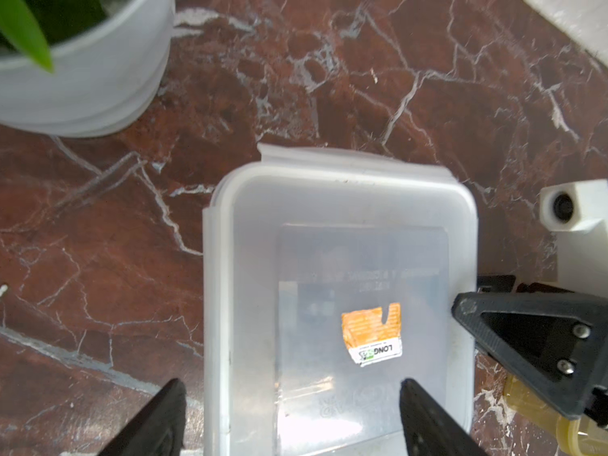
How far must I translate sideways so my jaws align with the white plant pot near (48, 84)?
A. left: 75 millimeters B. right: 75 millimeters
A. left: 75 millimeters
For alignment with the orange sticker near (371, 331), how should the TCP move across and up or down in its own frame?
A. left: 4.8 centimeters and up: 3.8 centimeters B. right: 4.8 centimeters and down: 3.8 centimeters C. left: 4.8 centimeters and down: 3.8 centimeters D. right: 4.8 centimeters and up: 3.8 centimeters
B. right: 4.8 centimeters and down: 3.8 centimeters
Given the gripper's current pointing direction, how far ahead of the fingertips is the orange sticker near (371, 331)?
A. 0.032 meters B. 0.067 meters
B. 0.067 meters
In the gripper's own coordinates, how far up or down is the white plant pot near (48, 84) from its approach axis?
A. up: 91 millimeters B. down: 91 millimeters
A. up: 91 millimeters
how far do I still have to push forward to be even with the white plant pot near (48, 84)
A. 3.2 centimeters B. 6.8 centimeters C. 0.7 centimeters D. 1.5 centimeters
A. 3.2 centimeters
